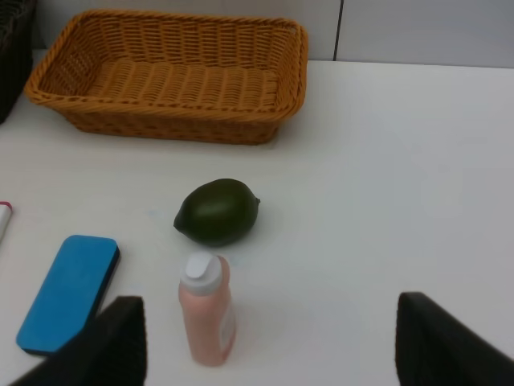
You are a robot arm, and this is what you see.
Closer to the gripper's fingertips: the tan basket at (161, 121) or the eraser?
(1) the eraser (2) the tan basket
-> 1
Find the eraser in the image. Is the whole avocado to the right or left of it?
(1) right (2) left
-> 1
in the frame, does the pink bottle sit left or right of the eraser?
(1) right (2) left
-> 1
